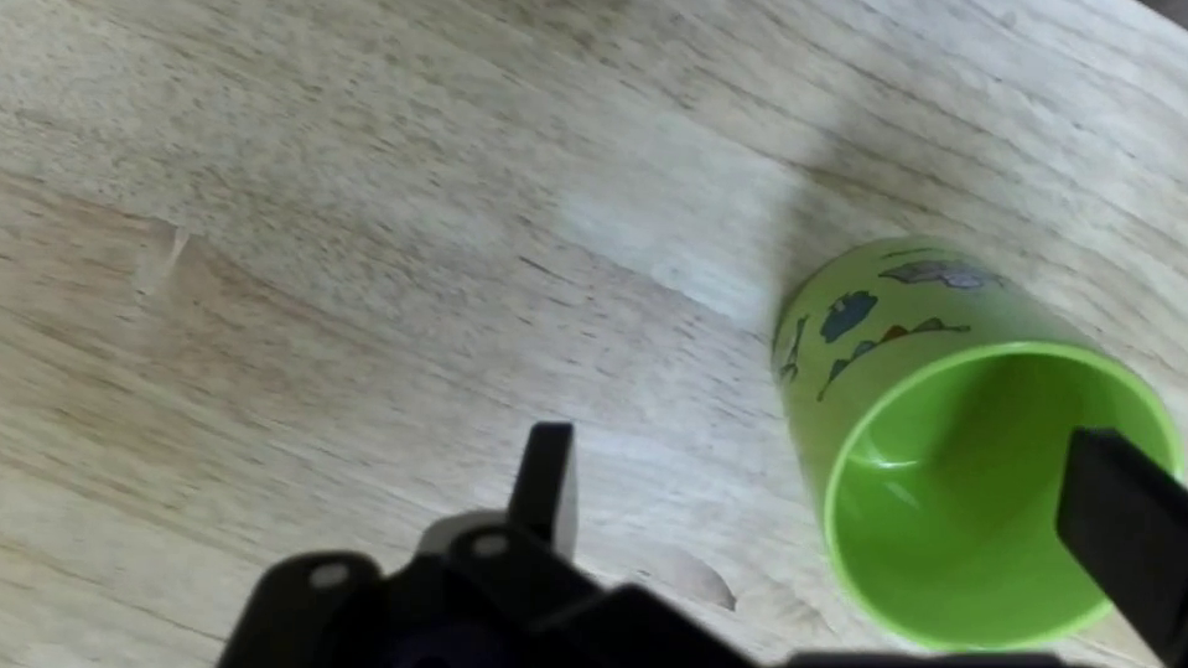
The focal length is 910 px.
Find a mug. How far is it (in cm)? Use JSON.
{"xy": [971, 507], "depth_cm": 28.1}
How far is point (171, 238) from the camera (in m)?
0.29
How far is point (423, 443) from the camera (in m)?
0.31
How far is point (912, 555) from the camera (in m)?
0.26
